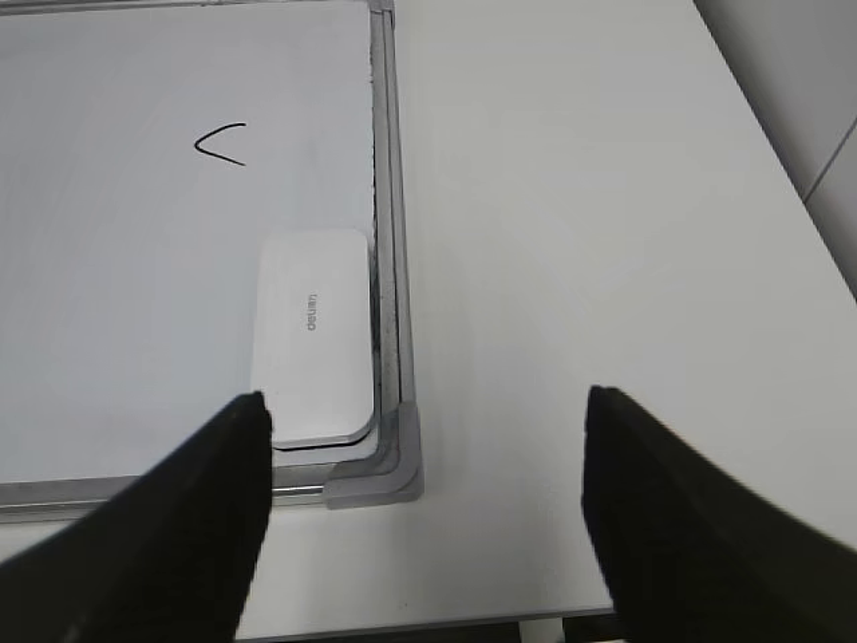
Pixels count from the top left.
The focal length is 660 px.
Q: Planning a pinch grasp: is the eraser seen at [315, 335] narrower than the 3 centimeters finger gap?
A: no
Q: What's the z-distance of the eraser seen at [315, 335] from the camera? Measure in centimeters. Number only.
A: 35
